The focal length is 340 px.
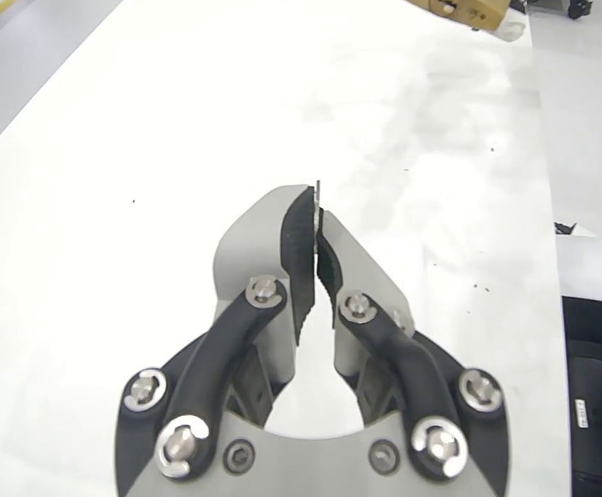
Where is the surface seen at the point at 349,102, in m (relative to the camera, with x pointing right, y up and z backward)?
(0.054, 0.164, -0.370)

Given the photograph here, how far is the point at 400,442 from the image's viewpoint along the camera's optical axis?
0.06 meters

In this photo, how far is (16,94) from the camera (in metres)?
1.33

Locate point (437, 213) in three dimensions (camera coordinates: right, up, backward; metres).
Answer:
(0.125, 0.032, -0.305)

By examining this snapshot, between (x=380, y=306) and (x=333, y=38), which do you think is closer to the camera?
(x=380, y=306)

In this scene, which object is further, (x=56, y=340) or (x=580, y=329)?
(x=580, y=329)

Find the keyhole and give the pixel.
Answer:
[447, 7]

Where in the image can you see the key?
(318, 200)

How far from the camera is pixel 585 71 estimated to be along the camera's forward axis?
47.26 inches

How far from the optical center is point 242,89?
388 mm

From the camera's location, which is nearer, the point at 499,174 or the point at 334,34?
the point at 499,174

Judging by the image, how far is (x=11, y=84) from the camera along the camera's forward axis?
4.447 feet

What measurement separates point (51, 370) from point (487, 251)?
0.36 m

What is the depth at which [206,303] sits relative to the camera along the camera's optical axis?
282 mm

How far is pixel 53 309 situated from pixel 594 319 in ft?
2.33

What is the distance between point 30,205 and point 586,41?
196.4cm

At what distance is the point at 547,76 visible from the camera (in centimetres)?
119.3

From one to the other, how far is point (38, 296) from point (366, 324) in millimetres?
317

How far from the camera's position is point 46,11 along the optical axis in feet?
5.13
